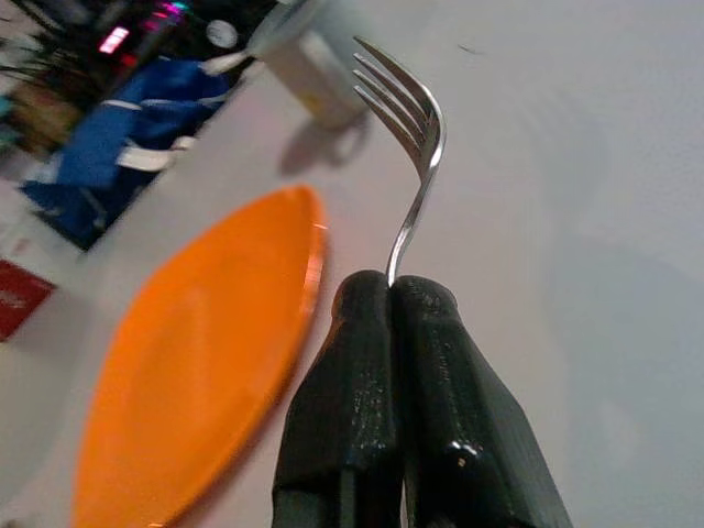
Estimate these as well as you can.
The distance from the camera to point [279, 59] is 27 cm.
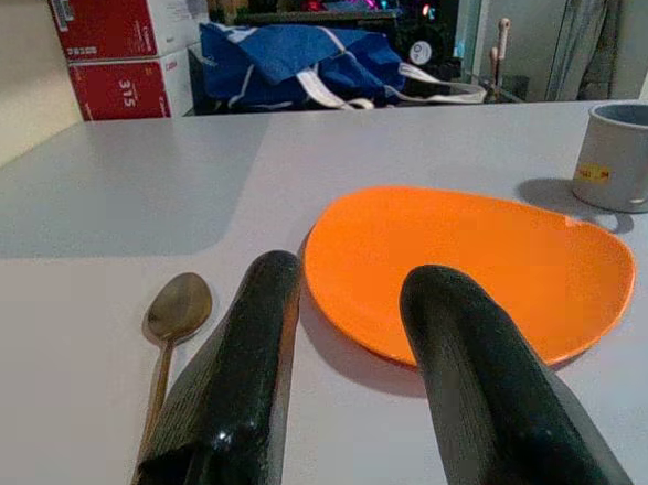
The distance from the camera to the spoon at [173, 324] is 28 cm.
